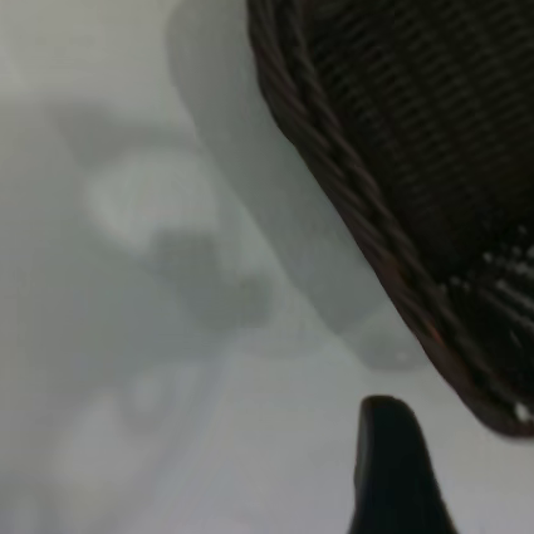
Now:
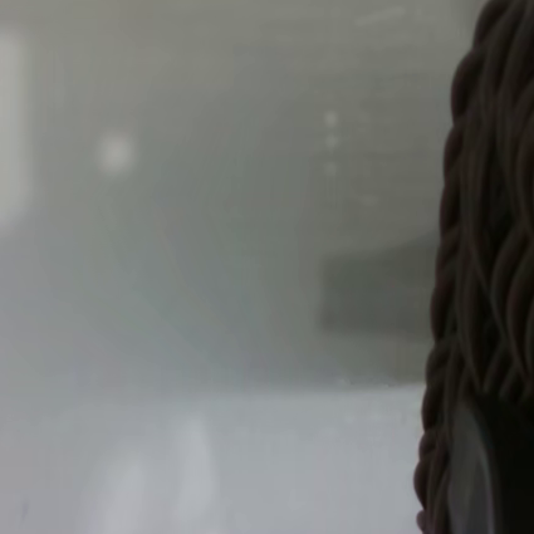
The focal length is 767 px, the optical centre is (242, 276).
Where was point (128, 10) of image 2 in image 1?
out of view
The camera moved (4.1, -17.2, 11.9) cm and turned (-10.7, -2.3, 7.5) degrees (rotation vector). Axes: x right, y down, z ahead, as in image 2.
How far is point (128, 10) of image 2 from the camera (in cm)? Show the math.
Same point in image 1: out of view, so can't triangulate
Estimated depth: about 19.2 cm
